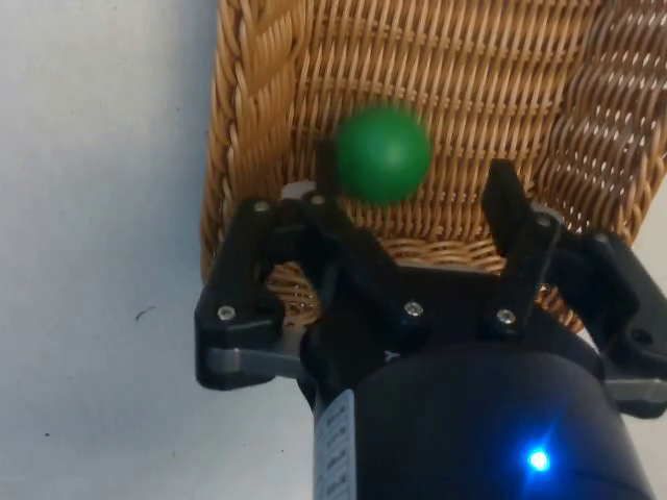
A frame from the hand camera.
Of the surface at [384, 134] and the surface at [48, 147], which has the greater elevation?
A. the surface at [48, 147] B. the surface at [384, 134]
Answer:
B.
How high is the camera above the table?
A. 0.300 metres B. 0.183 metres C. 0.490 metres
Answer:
A.
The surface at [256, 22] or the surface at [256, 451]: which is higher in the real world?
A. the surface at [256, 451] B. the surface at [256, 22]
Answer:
B.
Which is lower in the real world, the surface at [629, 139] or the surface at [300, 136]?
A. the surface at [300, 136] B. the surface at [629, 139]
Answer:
A.
